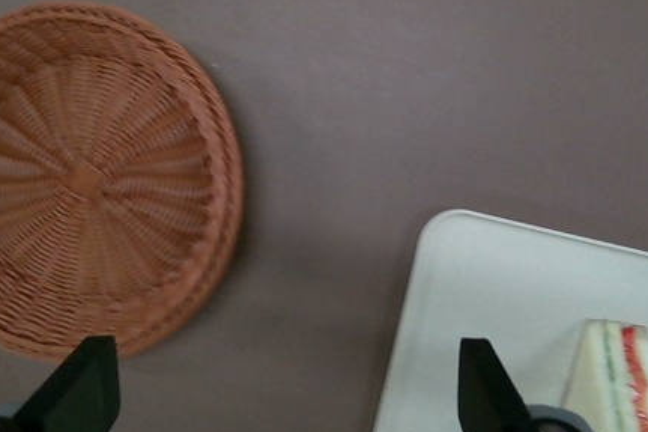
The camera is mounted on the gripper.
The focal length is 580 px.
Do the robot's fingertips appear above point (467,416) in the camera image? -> Yes.
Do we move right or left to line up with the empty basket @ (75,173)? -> Going by the photo, left.
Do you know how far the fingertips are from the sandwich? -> approx 40.2 centimeters
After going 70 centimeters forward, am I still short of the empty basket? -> no
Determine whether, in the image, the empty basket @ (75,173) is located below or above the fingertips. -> The empty basket @ (75,173) appears above the fingertips in the image.
